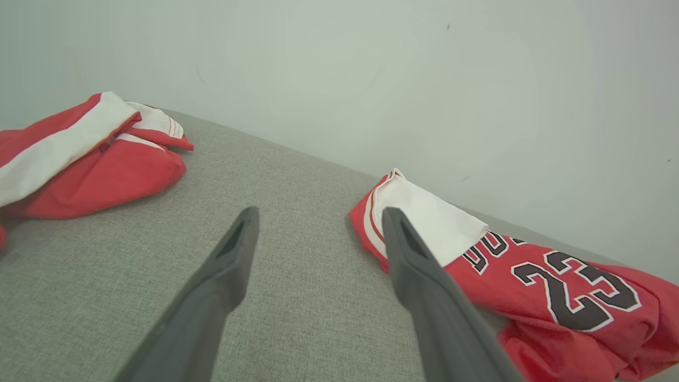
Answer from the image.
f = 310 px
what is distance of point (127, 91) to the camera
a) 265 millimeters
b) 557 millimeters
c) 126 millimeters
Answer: b
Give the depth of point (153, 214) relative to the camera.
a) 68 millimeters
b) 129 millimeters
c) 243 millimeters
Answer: c
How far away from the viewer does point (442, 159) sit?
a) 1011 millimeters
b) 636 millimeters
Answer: b
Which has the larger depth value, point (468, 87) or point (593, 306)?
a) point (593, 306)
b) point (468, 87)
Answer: b
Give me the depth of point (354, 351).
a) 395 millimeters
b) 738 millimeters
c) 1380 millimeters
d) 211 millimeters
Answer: d
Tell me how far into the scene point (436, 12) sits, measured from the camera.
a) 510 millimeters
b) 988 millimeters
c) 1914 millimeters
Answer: a
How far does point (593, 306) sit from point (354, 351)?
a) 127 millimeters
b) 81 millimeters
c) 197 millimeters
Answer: c
